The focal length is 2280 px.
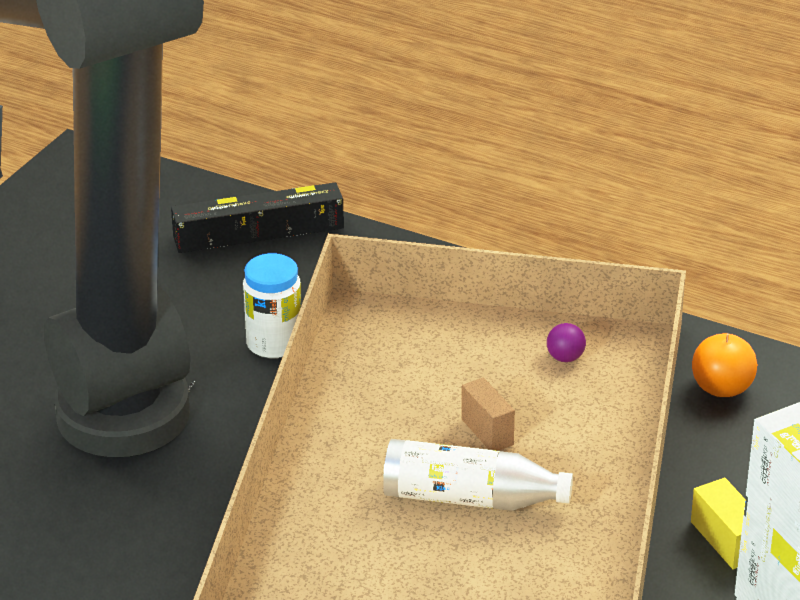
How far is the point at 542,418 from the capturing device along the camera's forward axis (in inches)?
94.78

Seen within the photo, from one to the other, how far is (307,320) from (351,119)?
1987mm

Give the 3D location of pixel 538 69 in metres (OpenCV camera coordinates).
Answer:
(0.277, -0.461, 4.564)

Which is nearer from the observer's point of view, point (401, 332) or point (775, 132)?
point (401, 332)

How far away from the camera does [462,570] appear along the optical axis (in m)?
2.222

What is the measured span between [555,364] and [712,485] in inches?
11.27

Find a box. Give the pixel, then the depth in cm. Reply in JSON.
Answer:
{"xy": [257, 217], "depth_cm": 265.4}

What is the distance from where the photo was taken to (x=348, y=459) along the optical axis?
7.729ft

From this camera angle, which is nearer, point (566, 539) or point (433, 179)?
point (566, 539)

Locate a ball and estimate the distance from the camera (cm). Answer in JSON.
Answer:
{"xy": [566, 342], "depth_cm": 245.6}

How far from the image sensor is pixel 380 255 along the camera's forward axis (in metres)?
2.555

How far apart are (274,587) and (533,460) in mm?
319

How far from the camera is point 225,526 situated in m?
2.169

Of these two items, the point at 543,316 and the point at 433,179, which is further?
the point at 433,179

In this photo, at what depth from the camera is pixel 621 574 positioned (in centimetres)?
221.7

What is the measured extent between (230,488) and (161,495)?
0.230 ft

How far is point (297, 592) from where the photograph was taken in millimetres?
2199

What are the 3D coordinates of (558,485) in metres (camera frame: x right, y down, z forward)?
(0.157, 0.184, 2.261)

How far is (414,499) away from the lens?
7.565 feet
